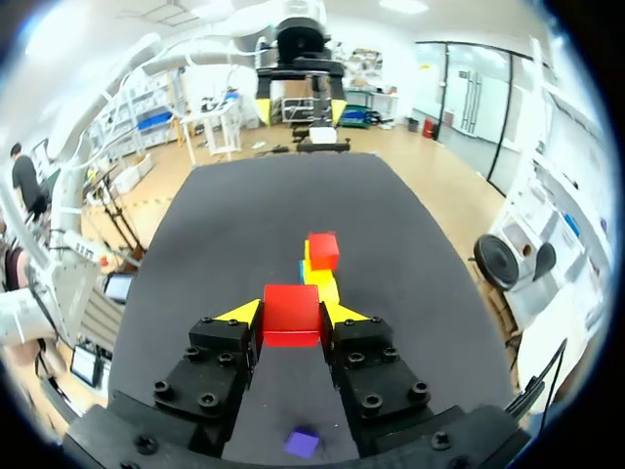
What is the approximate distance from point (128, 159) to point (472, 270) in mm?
5588

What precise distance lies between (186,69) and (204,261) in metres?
4.522

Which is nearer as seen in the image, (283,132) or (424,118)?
(283,132)

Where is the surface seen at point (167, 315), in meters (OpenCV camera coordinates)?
(-0.217, 0.145, 0.268)

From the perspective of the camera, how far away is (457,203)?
1.785 metres

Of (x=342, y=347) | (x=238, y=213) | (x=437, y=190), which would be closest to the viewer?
(x=342, y=347)

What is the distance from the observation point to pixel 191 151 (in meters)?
1.987

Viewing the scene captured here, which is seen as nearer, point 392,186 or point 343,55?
point 392,186

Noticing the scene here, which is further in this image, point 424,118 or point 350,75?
point 424,118

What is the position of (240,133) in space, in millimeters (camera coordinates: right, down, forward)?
(-1077, -1741, 3449)

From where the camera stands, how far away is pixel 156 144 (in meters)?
3.471

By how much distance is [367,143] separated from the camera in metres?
2.929

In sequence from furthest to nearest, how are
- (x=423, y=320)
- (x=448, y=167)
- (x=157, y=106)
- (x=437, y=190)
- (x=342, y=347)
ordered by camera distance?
(x=157, y=106) > (x=448, y=167) > (x=437, y=190) > (x=423, y=320) > (x=342, y=347)

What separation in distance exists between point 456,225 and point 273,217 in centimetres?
189.1

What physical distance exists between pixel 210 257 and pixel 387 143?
341.3 centimetres

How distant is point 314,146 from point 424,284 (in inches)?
90.81

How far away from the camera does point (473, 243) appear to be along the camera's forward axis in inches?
53.64

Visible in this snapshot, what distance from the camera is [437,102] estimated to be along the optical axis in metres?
3.036

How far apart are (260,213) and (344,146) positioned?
2.232 meters

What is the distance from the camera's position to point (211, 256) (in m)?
0.366

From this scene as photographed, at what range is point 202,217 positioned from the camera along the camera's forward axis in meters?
0.453

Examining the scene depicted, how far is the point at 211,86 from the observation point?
122.99 inches

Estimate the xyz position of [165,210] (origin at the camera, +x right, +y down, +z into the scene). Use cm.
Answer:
(-135.1, -16.9, 177.8)
